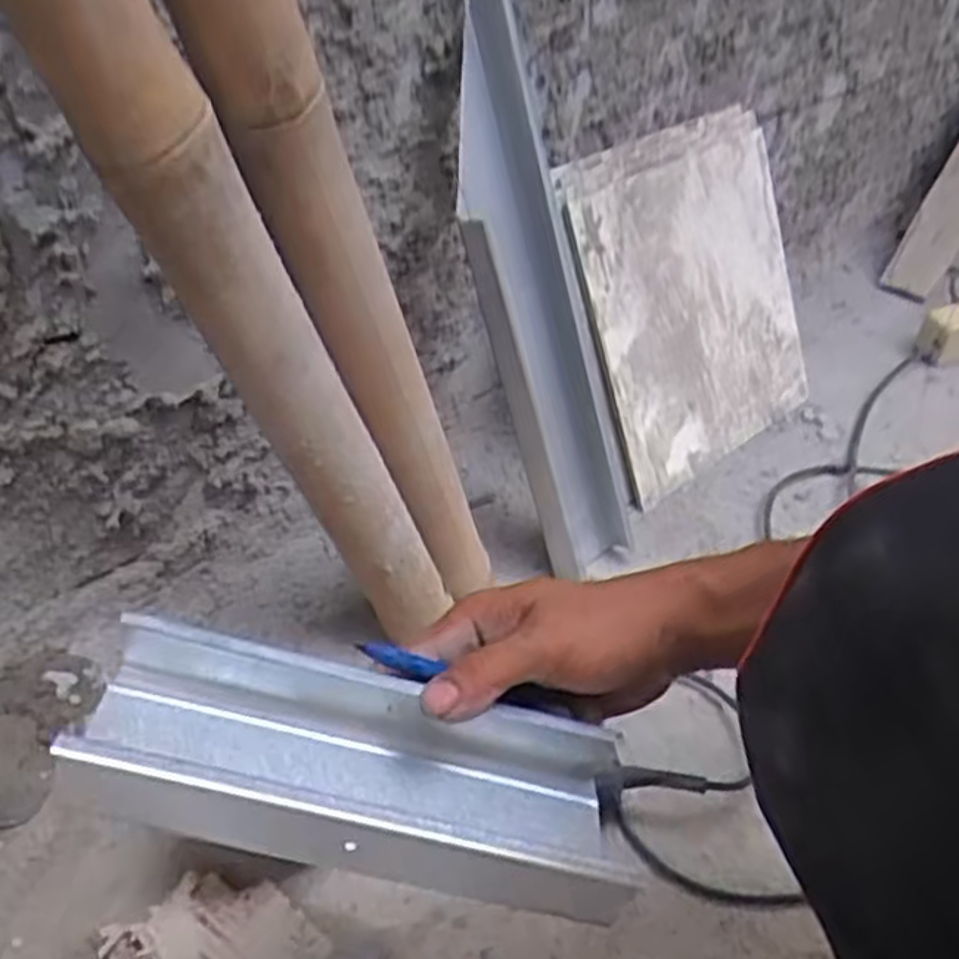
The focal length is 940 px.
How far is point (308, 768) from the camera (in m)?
0.369
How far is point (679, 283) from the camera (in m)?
0.935
